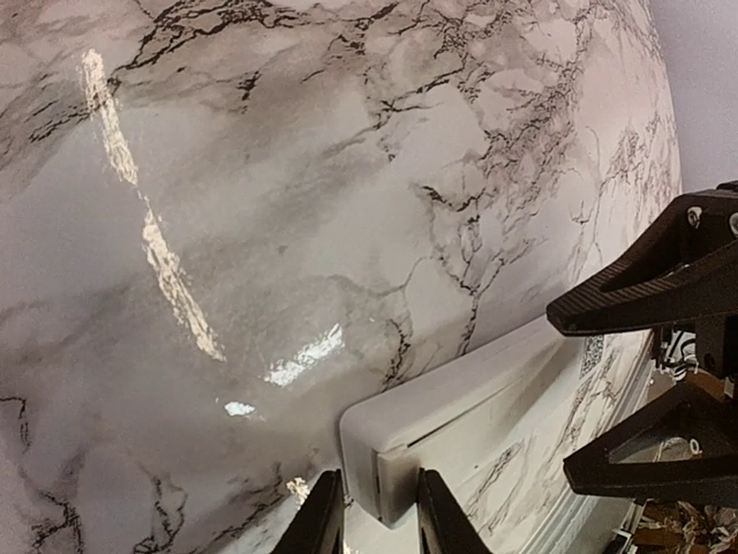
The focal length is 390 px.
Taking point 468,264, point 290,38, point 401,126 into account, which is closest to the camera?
point 290,38

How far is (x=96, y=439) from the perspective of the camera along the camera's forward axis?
64mm

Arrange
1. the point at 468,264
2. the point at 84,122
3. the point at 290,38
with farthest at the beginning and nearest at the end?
the point at 468,264, the point at 290,38, the point at 84,122

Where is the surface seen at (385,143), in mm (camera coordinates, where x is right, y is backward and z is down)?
(3, -103, -39)

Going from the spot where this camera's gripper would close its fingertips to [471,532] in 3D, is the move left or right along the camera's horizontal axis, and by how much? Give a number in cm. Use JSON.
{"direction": "right", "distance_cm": 1.7}

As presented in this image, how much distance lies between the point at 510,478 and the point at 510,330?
0.281 ft

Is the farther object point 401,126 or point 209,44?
point 401,126

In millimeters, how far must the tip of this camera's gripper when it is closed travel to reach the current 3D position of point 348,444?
14

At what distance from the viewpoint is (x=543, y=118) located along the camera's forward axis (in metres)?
0.157

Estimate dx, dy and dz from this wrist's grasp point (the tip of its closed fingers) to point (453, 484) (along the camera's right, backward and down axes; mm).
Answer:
(22, -10, 5)

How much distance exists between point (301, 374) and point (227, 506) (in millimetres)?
41

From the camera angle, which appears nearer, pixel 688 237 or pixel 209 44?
pixel 209 44

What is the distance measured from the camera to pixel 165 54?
2.51 inches

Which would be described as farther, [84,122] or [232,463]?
[232,463]

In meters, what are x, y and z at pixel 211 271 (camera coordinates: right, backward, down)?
(-0.035, -0.078, -0.003)

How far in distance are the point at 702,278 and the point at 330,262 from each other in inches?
3.65

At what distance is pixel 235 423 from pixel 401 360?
0.172 feet

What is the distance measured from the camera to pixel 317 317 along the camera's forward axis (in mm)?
96

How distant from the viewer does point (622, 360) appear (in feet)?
0.941

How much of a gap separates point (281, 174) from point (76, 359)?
6.0 cm

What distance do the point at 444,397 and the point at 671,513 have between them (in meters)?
3.412

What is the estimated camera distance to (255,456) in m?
0.088

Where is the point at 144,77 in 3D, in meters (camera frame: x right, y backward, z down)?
(-0.047, -0.062, -0.042)

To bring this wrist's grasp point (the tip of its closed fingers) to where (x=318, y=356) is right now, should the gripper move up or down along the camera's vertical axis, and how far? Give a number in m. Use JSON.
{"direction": "up", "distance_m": 0.035}

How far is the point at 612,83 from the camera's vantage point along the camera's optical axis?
224 mm

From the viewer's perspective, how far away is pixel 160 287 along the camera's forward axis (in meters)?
0.071

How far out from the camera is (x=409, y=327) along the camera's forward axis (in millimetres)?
116
